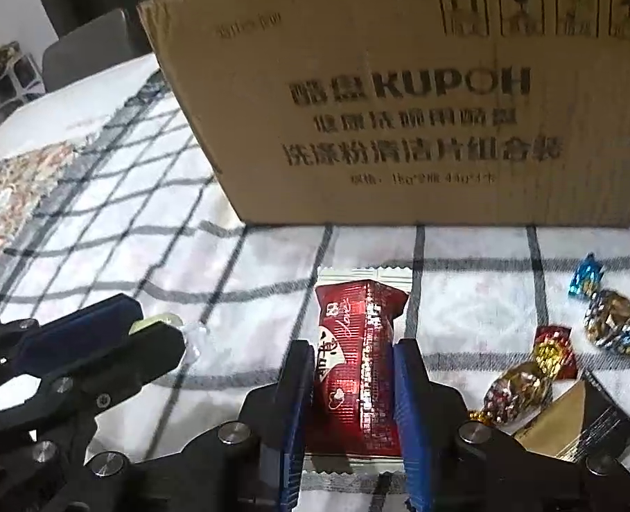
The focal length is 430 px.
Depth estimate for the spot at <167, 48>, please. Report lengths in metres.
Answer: about 0.175 m
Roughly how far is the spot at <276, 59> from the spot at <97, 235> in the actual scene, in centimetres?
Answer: about 23.9 cm
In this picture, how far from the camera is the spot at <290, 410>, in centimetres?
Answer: about 8.9 cm
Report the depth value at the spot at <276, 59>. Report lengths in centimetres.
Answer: about 16.7 cm
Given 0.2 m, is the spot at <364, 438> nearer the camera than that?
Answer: yes
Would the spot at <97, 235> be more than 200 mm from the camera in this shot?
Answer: yes
